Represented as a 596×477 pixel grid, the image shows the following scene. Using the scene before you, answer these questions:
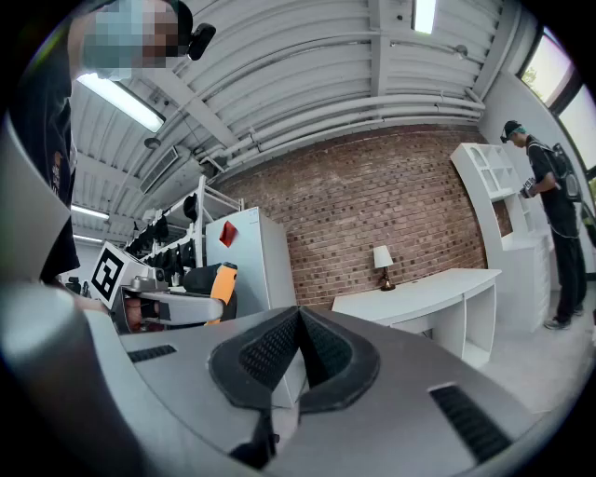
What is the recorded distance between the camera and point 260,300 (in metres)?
0.83

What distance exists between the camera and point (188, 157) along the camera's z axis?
1541 millimetres

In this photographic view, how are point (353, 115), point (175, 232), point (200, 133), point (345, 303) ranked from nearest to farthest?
point (345, 303), point (353, 115), point (200, 133), point (175, 232)

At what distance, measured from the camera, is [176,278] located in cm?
119.7

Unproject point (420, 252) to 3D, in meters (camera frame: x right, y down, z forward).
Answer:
(1.194, 0.168, 1.109)

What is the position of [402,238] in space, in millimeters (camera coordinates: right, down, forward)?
(1023, 22, 1187)

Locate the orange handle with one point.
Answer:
(221,283)

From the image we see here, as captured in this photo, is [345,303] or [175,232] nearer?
[345,303]

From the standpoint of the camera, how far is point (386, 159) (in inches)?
53.05

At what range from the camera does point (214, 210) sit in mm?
1493

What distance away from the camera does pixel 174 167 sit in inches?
61.34

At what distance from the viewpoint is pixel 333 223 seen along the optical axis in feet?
4.64

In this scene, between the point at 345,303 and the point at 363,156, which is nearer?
the point at 345,303

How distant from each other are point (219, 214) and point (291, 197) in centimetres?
93.8

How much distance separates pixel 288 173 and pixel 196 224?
3.931ft

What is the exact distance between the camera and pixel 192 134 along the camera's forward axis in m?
1.45

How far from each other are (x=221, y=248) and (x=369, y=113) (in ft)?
6.81

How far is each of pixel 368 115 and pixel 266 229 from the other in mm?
1723
